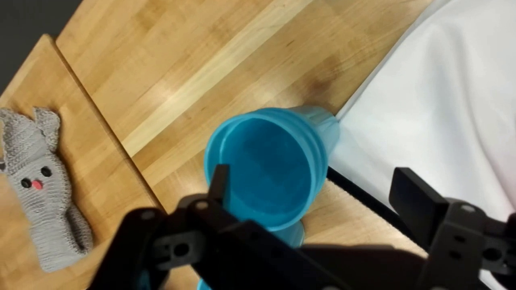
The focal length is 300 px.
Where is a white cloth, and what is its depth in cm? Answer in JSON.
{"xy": [451, 100], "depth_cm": 25.6}
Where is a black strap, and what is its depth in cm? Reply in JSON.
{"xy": [363, 196], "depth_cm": 29.8}
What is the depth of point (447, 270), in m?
0.075
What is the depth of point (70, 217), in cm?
47.5
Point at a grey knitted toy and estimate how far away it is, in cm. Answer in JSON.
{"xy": [40, 201], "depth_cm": 48.1}
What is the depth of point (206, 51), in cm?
33.5
